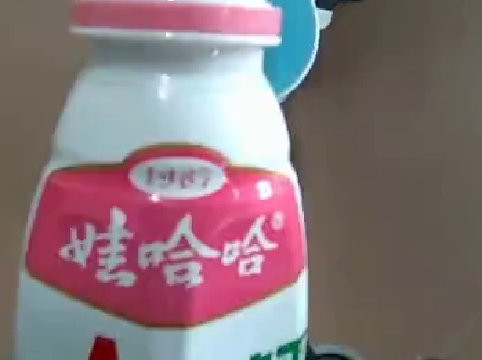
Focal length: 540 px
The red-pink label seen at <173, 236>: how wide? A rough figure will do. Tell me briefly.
Around 3 centimeters across.

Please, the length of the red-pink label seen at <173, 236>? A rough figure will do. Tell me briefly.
Around 5 centimeters, longest side.

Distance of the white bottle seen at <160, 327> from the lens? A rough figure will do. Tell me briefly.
Roughly 8 centimeters.

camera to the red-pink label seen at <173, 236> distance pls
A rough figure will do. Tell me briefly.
That's 8 centimeters.

